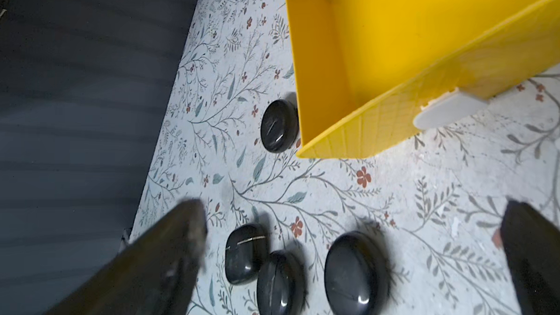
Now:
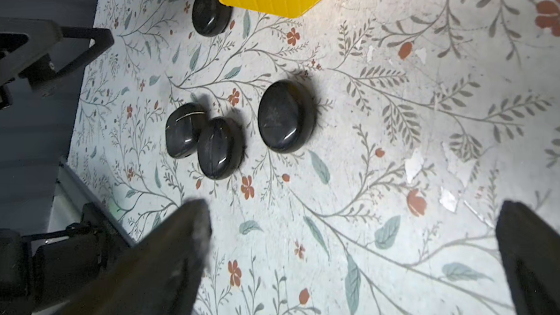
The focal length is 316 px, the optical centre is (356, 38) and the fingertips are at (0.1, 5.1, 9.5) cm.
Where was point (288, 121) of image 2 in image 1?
[358, 291]
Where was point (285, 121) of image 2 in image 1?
[355, 292]
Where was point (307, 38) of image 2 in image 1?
[380, 184]
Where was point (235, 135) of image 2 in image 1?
[296, 277]
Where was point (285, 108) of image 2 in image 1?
[356, 276]
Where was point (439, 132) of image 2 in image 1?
out of view
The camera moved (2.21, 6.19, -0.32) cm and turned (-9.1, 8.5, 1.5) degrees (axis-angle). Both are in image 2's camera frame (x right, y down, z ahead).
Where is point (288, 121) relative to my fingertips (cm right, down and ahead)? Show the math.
In image 1: (358, 291)
Lens distortion: small, but non-square pixels can throw off triangulation
Depth by eye: about 22.0 cm
Right of the camera: about -4.7 cm
Down from the camera: about 5.4 cm
Offset = (right, down, depth) - fingertips = (-4.7, 5.4, 22.0) - (0.1, 5.1, 9.5) = (-4.8, 0.3, 12.5) cm
Would the fingertips close on that exact spot? no
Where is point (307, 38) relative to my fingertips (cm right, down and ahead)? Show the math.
In image 1: (380, 184)
Lens distortion: small, but non-square pixels can throw off triangulation
Depth by eye: about 25.0 cm
Right of the camera = (x - centre x) * depth / focal length = (307 - 356) * 25.0 / 316 = -3.9 cm
Down from the camera = (y - centre y) * depth / focal length = (38 - 38) * 25.0 / 316 = 0.0 cm
Offset = (right, down, depth) - fingertips = (-3.9, 0.0, 25.0) - (0.1, 5.1, 9.5) = (-4.0, -5.1, 15.5) cm
Would the fingertips close on that exact spot? no
